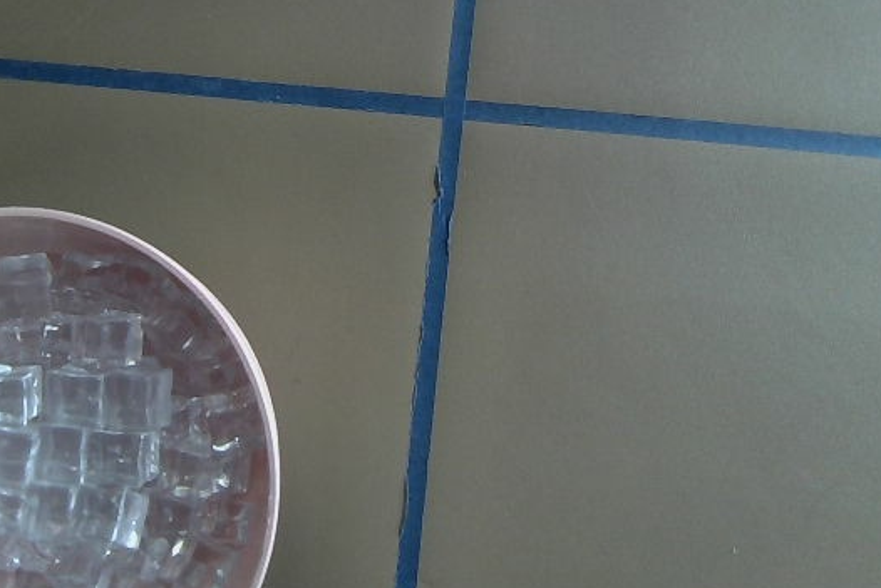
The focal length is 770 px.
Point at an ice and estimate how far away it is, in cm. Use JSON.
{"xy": [2, 392], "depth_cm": 32.3}
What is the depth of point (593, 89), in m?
0.380
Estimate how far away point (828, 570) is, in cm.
36.4
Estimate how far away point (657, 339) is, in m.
0.373
